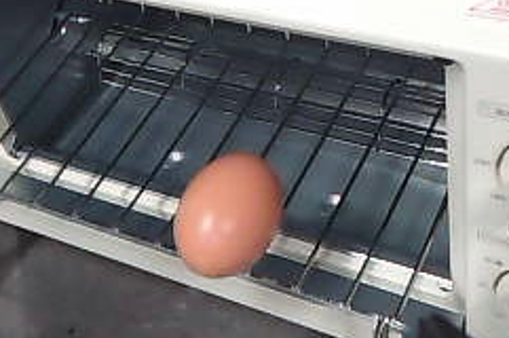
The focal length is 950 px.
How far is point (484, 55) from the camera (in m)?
0.309
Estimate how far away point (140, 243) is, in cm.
50.2
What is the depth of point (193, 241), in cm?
40.3
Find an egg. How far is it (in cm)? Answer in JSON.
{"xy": [231, 210], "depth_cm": 40.2}
